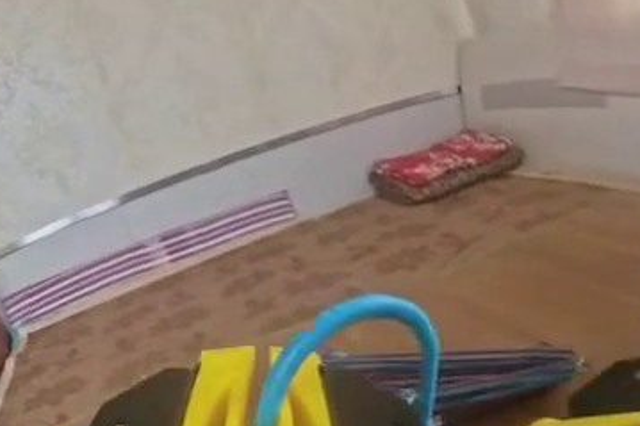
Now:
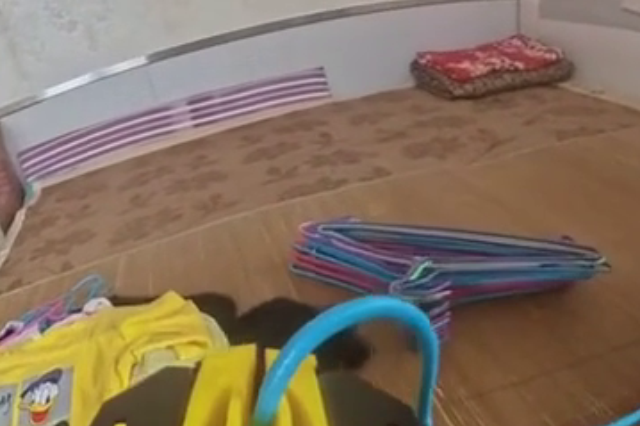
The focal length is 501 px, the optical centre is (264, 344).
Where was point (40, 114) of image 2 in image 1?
[20, 261]
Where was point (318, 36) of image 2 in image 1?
[278, 161]
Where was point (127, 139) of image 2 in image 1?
[107, 280]
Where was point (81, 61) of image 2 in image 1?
[55, 207]
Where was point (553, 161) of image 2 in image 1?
[519, 255]
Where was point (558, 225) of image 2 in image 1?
[534, 324]
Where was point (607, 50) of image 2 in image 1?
[552, 130]
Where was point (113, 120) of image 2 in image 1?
[91, 262]
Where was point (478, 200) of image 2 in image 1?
[453, 310]
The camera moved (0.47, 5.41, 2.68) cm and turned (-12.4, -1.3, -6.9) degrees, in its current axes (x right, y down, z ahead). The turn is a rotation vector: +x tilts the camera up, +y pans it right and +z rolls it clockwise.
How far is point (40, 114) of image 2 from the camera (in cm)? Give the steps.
Match in image 1: (20, 261)
Lens distortion: too large to triangulate
Depth ≈ 166.2 cm
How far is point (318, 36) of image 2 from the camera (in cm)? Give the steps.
Match in image 1: (278, 161)
Lens distortion: too large to triangulate
Depth ≈ 169.6 cm
